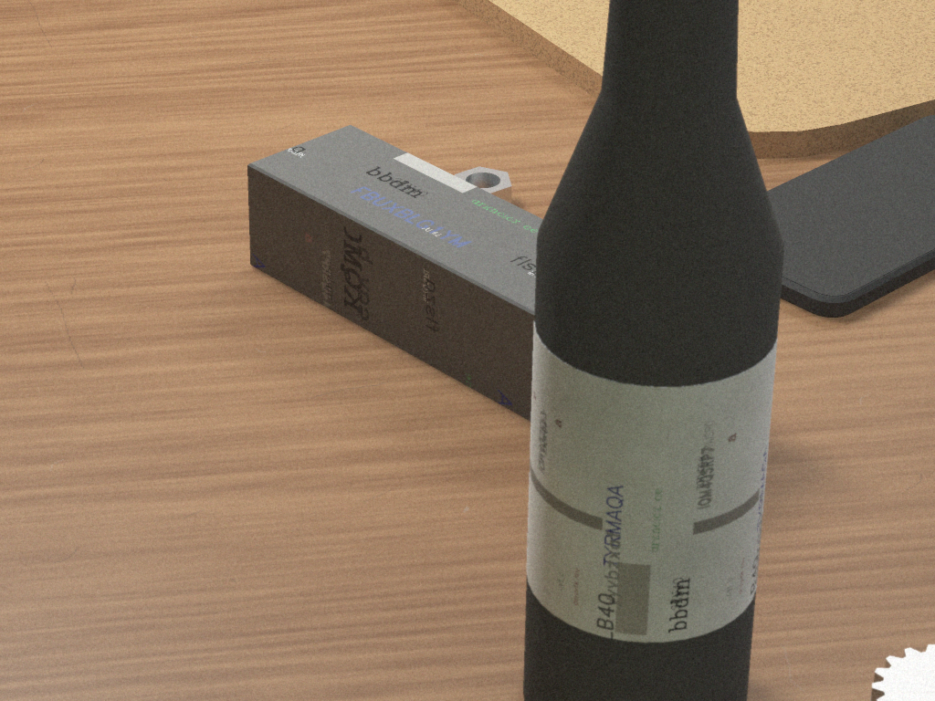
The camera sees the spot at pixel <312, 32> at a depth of 43.2 inches.
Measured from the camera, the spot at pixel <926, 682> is 27.8 inches away.
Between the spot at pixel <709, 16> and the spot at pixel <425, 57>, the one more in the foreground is the spot at pixel <709, 16>.
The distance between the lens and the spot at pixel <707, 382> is 25.2 inches.
